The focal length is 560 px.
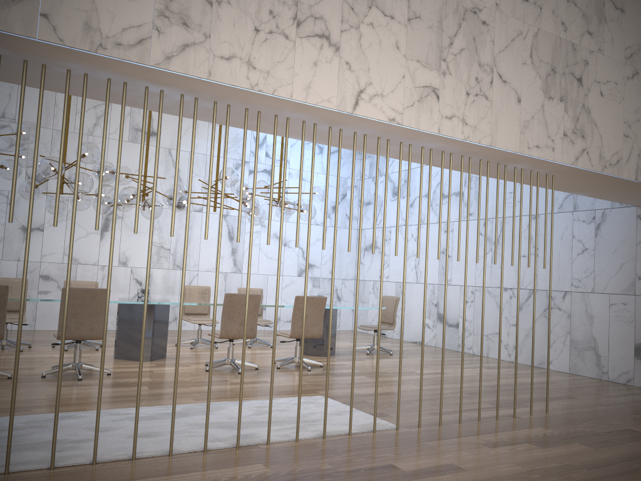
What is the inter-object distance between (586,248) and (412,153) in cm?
449

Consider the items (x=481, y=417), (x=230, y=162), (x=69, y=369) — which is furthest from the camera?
(x=230, y=162)

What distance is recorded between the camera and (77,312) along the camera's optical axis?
6080mm

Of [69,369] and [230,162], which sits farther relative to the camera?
[230,162]

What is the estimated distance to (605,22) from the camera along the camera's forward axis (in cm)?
589

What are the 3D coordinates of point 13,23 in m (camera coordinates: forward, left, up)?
(3.08, 1.70, 1.20)

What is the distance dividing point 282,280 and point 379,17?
891 centimetres

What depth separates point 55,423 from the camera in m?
3.37

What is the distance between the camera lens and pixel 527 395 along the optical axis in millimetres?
6548

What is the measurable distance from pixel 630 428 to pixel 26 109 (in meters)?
10.6

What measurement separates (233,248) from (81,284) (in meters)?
4.02

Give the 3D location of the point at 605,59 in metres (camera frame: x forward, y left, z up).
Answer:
(5.86, -3.00, 1.91)

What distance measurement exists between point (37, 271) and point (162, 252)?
2309 millimetres

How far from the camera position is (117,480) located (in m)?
3.24

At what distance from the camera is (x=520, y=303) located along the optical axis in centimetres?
941

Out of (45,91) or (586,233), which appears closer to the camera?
(586,233)

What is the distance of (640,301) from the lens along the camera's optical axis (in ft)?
25.2

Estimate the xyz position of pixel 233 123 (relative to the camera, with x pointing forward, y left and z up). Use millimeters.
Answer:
(4689, 738, 986)

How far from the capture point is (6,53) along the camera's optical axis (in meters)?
3.39

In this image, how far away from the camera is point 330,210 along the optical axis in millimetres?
13478

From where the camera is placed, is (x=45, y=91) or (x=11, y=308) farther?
(x=45, y=91)

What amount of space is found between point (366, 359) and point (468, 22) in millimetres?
5470

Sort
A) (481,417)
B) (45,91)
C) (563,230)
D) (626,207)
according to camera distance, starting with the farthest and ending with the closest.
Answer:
(45,91)
(563,230)
(626,207)
(481,417)
